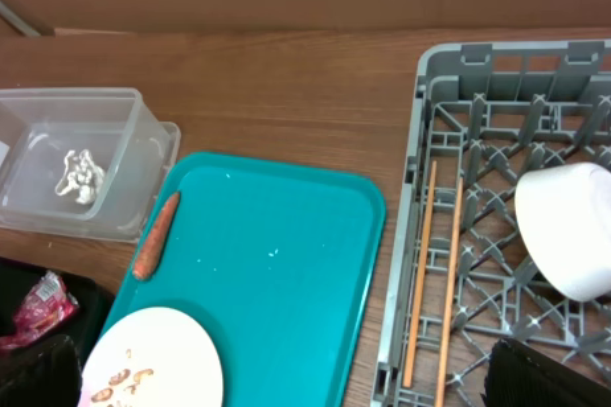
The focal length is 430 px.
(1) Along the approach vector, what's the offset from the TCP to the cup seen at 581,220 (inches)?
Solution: 8.7 inches
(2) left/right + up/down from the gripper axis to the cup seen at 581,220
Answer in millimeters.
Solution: 228 millimeters right, then 76 millimeters down
